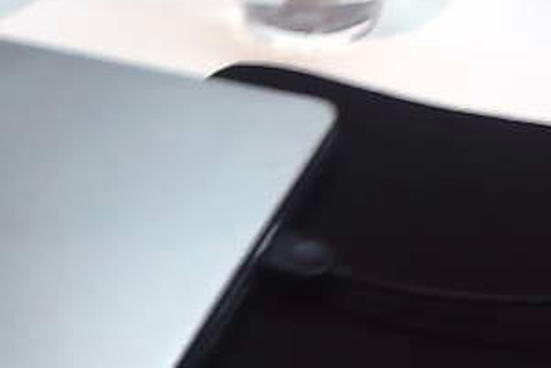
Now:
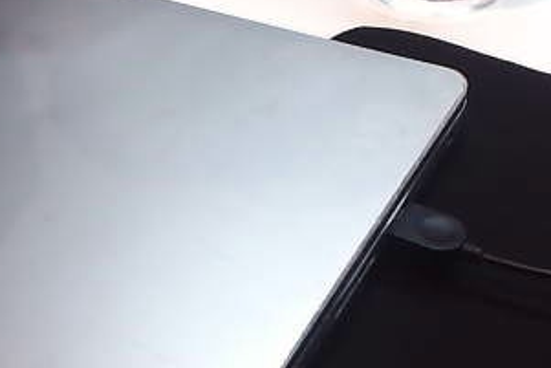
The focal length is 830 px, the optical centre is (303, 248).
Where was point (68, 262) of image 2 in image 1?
out of view
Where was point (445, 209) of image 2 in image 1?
[316, 235]
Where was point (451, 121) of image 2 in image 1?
[320, 151]
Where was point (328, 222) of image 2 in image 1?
[199, 255]
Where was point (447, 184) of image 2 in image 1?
[320, 211]
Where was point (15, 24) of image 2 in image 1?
out of view
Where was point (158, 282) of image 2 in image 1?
[28, 326]
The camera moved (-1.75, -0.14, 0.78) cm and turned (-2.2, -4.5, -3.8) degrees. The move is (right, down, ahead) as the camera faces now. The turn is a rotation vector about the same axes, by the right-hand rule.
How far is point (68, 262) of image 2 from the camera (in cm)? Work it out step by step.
Match in image 1: out of view, so can't triangulate
Estimated depth ~ 21.7 cm
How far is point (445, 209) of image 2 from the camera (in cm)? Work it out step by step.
Match in image 1: (316, 235)
Lens distortion: small
With the camera's turn undone = (316, 235) rotated by (2.2, 4.5, 3.8) degrees = (383, 206)
Shift in x = 383 - 445 = -62 px
Pixels from centre = 383 - 303 = 80 px
Depth = (focal length * move right - pixels from centre * move ahead) / shift = (830 * (-1.75) - 80 * 0.78) / (-62) = (-1452.5 - 62.4) / (-62) = -1514.9 / (-62) = 24.4 cm
